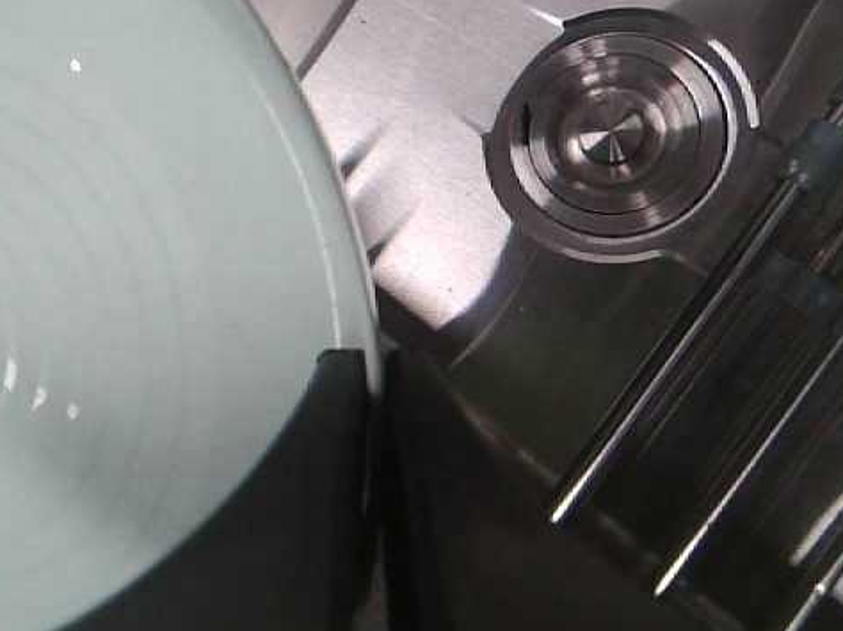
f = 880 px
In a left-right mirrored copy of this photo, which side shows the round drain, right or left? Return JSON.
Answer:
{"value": "left"}
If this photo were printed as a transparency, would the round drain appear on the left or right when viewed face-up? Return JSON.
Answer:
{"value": "right"}
